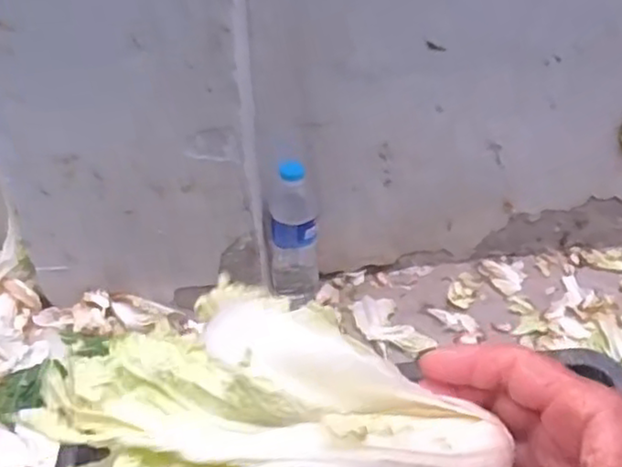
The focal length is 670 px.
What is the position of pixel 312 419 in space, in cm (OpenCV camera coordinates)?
(0.0, 6.4, 22.8)

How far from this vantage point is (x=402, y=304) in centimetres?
96.1

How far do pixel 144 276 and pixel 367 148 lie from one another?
0.33 meters

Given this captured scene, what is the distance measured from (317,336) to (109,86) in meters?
0.49

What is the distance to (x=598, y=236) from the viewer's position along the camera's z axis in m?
1.02

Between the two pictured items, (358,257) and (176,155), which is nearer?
(176,155)

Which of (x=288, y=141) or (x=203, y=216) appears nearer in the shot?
(x=203, y=216)

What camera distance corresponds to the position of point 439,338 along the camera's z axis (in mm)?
911

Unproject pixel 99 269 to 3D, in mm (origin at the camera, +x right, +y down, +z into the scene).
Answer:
(-252, 43, 789)

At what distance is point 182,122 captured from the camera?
2.293ft

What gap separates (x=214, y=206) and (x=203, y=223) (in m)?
0.03

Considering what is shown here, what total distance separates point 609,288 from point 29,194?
0.78 meters

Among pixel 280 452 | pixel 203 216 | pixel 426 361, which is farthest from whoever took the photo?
pixel 203 216

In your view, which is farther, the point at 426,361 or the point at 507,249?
the point at 507,249

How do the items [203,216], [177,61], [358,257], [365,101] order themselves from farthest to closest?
[358,257]
[365,101]
[203,216]
[177,61]

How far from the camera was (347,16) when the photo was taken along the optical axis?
0.79 meters

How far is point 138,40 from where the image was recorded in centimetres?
65.6

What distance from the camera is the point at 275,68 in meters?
0.80

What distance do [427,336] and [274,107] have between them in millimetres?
363

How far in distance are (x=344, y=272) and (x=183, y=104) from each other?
0.41m

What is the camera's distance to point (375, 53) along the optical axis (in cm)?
82.0

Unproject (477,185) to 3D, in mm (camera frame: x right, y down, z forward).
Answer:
(233, -67, 941)

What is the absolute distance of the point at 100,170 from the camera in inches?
28.34
